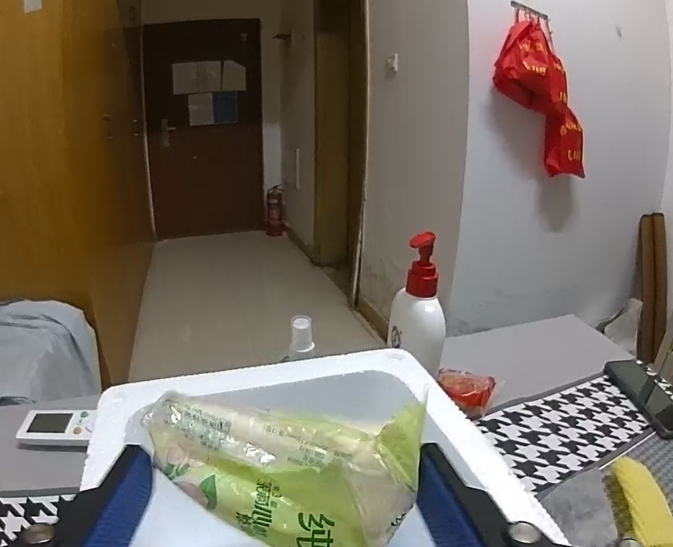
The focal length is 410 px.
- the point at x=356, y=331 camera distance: 85 inches.
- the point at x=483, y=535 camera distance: 3 inches.
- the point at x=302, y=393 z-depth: 8 inches.
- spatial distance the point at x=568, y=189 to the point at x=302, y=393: 69 inches.
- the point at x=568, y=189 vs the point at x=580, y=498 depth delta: 50 inches.
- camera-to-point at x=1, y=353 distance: 33 inches.
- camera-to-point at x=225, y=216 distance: 149 inches.
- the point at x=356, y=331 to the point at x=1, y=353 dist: 66 inches.
